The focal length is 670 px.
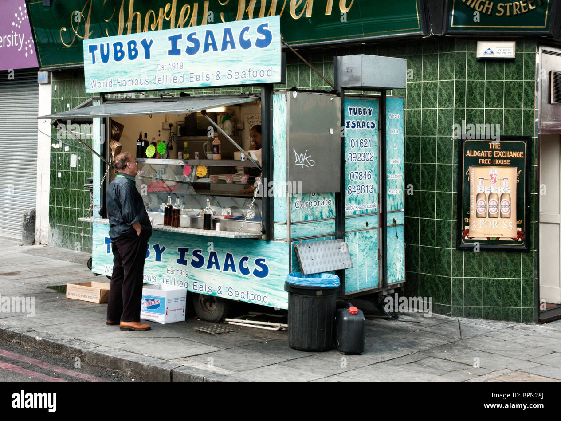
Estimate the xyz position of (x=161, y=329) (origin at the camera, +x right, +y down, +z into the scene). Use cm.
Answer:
(-133, 133, 751)

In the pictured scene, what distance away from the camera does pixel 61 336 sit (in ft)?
23.0

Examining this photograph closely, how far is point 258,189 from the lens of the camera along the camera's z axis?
24.2ft

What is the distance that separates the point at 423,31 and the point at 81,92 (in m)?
7.06

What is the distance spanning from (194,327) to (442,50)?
4.51m

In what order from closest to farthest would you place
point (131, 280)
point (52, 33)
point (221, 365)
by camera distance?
1. point (221, 365)
2. point (131, 280)
3. point (52, 33)

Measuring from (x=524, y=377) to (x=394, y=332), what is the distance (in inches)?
69.8

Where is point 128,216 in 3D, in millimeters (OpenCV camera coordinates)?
(-1639, 67, 7266)

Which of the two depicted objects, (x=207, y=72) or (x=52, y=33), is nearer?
(x=207, y=72)

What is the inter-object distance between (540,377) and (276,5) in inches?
236

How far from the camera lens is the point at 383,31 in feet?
27.9

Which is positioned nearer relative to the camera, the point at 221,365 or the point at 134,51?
the point at 221,365

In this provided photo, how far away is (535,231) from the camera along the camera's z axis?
8.23 meters

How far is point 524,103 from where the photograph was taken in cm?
818

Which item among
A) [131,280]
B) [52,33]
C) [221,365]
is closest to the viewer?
[221,365]

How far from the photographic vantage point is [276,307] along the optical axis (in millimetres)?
7187

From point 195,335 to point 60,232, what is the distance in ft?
22.0

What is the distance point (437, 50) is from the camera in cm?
838

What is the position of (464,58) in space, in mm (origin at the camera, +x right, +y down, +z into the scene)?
(2245, -1856, 8221)

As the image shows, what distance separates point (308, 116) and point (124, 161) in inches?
81.6

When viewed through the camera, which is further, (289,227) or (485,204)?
(485,204)

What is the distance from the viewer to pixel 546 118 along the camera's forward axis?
8.43 metres

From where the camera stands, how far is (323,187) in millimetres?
7256
